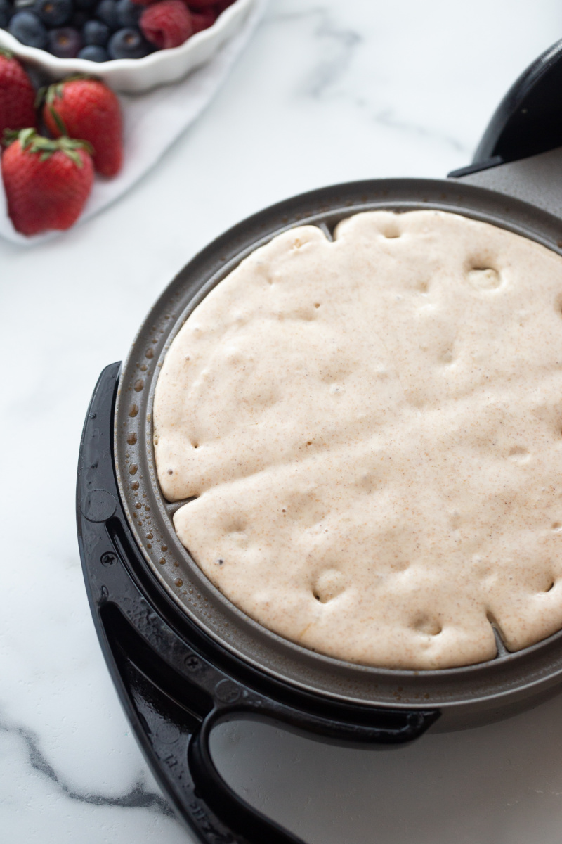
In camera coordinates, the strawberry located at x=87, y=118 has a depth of 0.422 meters.
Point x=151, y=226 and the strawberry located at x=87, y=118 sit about 0.046 meters from each other.
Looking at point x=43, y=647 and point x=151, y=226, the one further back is point x=151, y=226.
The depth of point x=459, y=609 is 0.325 meters.
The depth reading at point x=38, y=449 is 0.394 meters.
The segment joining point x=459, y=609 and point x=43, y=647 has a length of 0.139 meters.
